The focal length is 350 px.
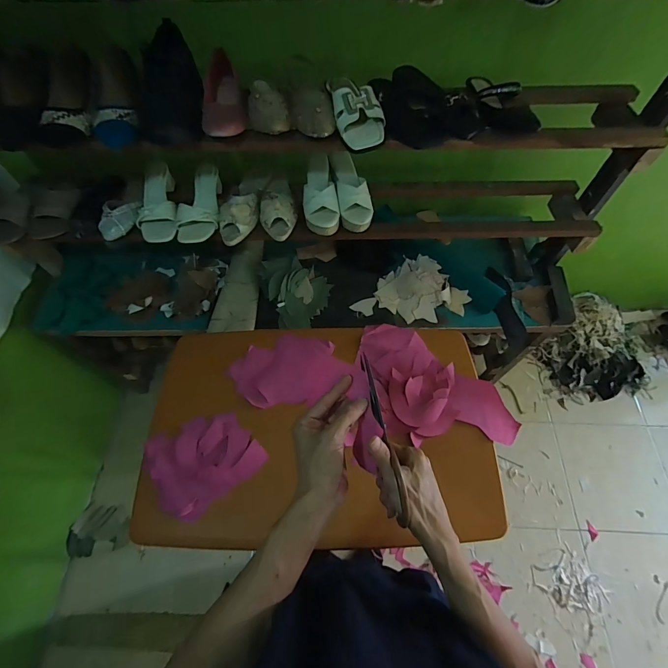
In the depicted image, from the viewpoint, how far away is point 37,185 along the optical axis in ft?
2.895

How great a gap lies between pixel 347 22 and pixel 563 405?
1532 mm

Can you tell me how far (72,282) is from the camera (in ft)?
3.375

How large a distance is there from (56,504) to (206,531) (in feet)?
2.677

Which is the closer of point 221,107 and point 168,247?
point 221,107

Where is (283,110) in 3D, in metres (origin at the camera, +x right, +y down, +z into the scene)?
(-0.090, -0.400, 0.632)

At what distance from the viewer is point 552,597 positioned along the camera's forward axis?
1.192m

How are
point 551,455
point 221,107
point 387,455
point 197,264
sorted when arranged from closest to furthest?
1. point 387,455
2. point 221,107
3. point 197,264
4. point 551,455

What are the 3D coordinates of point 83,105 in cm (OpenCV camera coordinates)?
(-44.4, -40.6, 62.5)

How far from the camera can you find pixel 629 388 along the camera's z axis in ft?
4.845

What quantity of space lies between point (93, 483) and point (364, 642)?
55.02 inches

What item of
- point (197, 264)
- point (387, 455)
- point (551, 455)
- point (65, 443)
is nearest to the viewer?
point (387, 455)

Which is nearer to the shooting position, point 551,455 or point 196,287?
point 196,287

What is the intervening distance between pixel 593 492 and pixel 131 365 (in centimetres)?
178.2

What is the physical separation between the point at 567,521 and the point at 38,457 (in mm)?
1796

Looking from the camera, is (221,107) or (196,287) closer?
(221,107)

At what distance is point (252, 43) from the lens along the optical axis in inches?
32.35

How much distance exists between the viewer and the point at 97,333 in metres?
1.071

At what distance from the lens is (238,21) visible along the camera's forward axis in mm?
791

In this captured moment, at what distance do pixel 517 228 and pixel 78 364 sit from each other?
1434mm

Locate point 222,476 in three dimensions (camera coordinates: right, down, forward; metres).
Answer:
(-0.222, 0.284, 0.700)

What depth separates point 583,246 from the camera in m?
0.890

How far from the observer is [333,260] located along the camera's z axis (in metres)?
1.098
